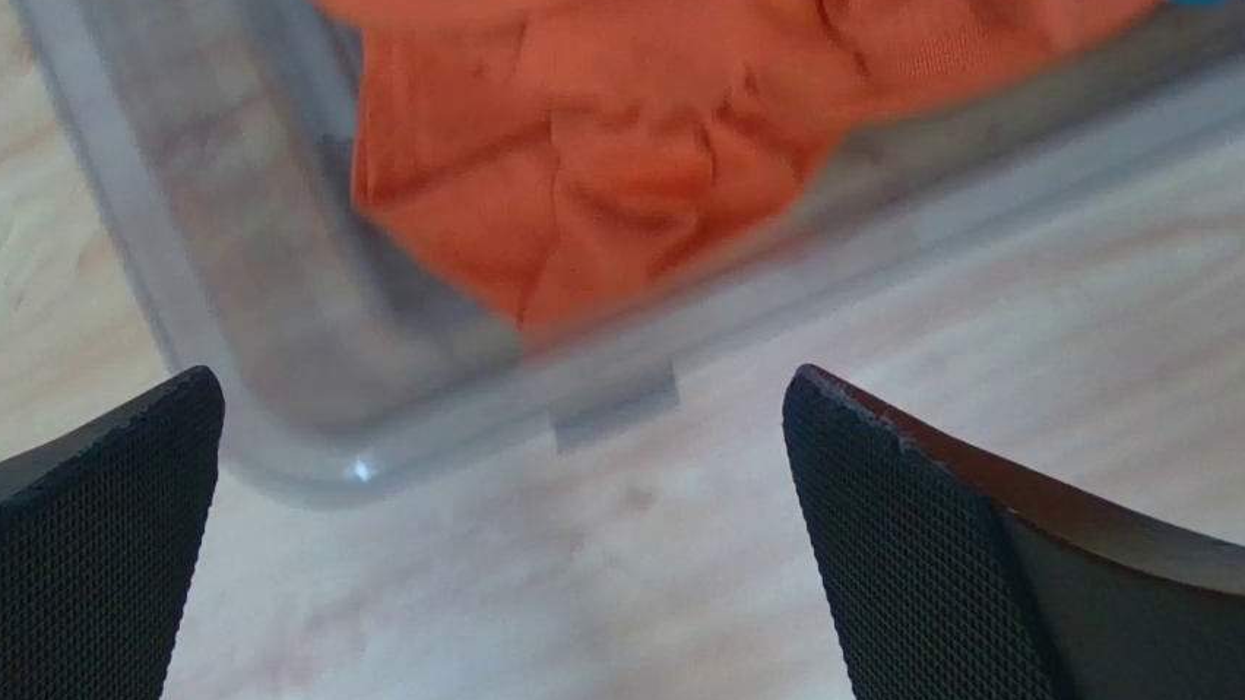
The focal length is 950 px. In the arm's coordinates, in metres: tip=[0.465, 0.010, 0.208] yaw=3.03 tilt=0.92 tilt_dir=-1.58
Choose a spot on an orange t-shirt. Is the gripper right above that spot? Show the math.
Orange t-shirt: pixel (642, 32)
Spot straight below the gripper: (584, 334)
Error right in the image ≈ 0.022 m
Error up in the image ≈ 0.086 m
Image right, in the arm's axes = (cos(yaw), sin(yaw)) = (cos(3.03), sin(3.03)) = (-0.994, 0.111)
Image up, in the arm's axes = (-sin(yaw), cos(yaw)) = (-0.111, -0.994)
Move = error right * image right + error up * image up = 0.022 * (-0.994, 0.111) + 0.086 * (-0.111, -0.994) = (-0.031, -0.083) m
Target = tip + move = (0.465, 0.010) + (-0.031, -0.083) = (0.434, -0.073) m
Length of the move = sqrt((-0.031)^2 + (-0.083)^2) = 0.089 m
Lined up (within 0.02 m)? 0.089 >= 0.02, so no
